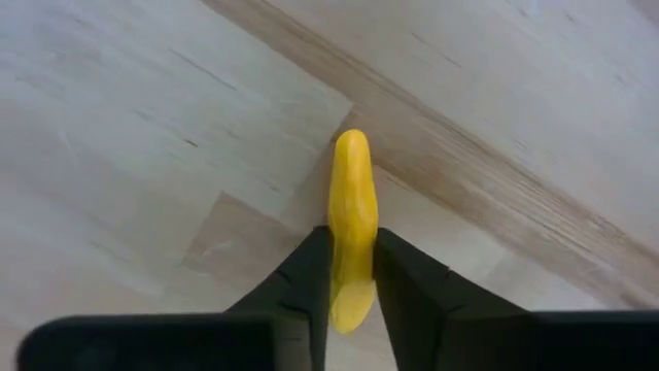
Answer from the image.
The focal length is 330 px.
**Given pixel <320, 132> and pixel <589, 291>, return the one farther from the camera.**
pixel <589, 291>

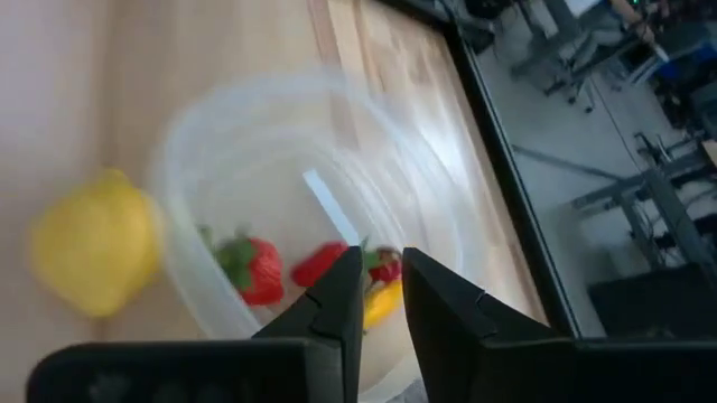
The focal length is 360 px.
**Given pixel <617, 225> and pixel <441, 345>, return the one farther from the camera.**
pixel <617, 225>

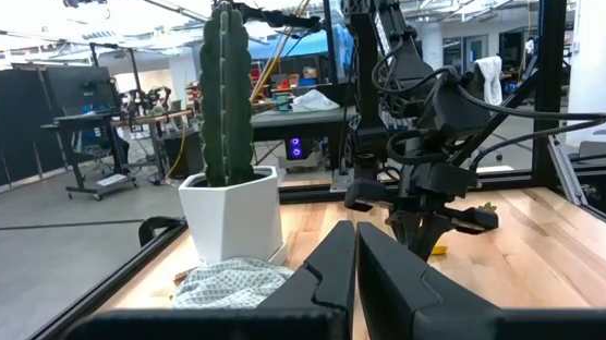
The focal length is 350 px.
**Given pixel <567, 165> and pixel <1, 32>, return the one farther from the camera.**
pixel <1, 32>

